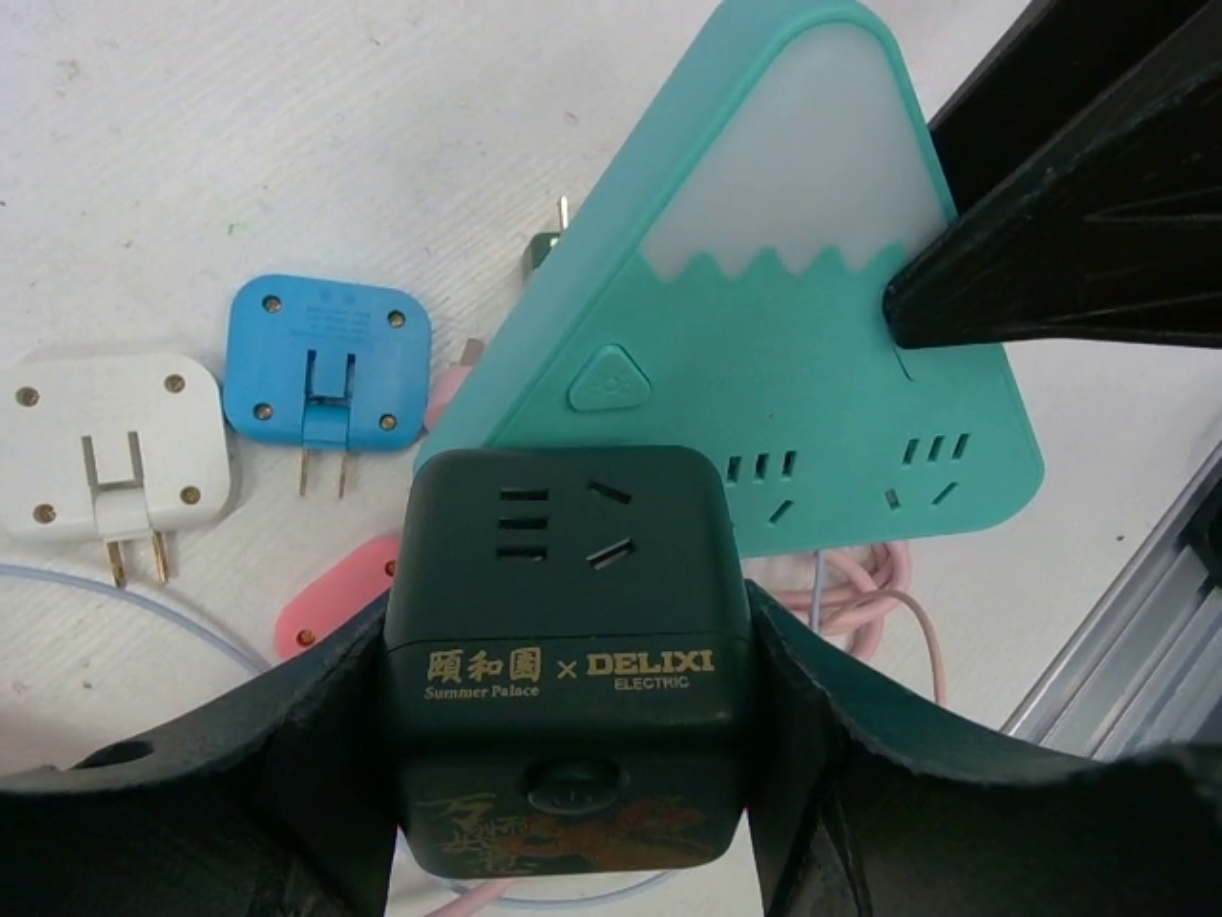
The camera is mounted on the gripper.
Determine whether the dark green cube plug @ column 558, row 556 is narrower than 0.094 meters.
Yes
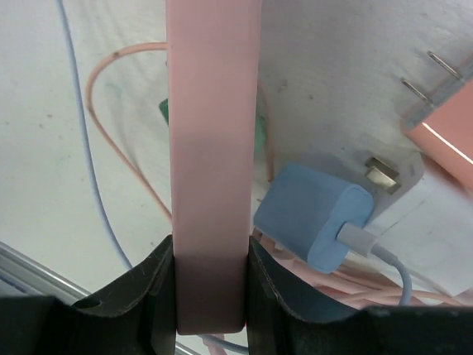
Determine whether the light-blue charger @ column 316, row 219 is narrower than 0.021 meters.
No
